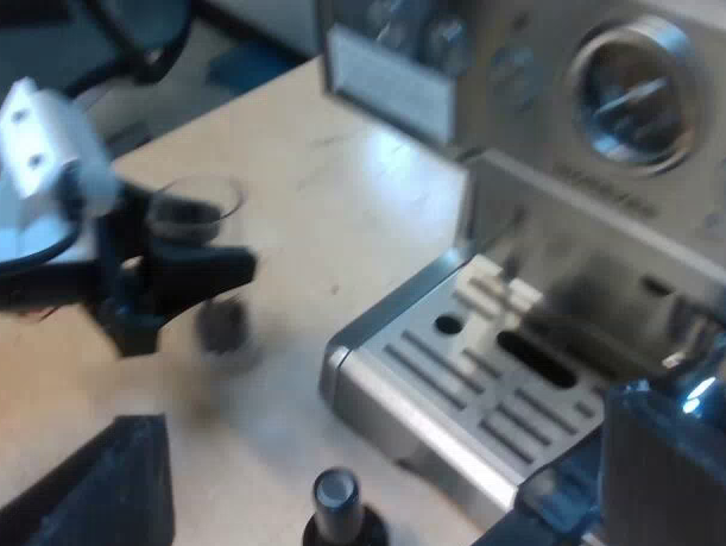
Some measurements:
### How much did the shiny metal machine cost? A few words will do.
Can't tell from the photo.

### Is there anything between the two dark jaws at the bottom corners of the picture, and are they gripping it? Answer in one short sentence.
The jaws are open and don't seem to be gripping anything, though a dark upright piece with a silvery top is visible in the gap between them.

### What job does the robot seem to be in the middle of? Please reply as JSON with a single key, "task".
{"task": "handling a clear cup beside an espresso machine, perhaps as part of making coffee"}

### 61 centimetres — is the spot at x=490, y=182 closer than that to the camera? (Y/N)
Y.

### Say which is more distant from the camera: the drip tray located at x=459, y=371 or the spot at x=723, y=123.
The drip tray located at x=459, y=371.

